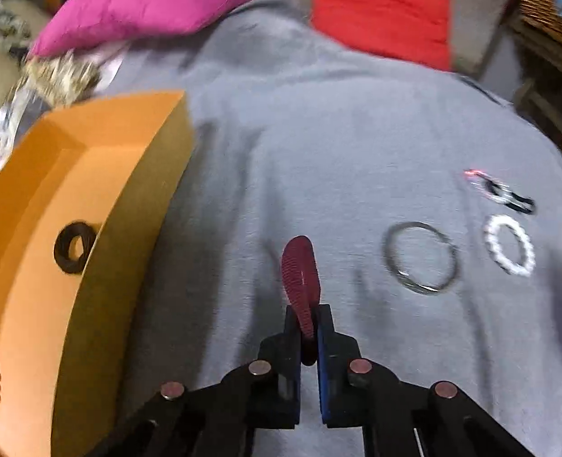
**How much further from the camera does the point at (511, 236) appear to be than the point at (469, 394) in centimeters?**
8 cm

**How much further from the camera does the point at (274, 84) appear to be than the grey blanket @ (304, 148) in centimeters?**
9 cm

**How much further from the camera does the point at (488, 58) appear to be than the point at (450, 211) in centimeters?**
44 cm

**How much further from the camera does the point at (494, 48) appear to be than the point at (226, 225) in centimeters?**
41 cm

**Can you estimate how far the grey blanket @ (304, 148) is from the point at (469, 394) in centimeters?**
25 cm

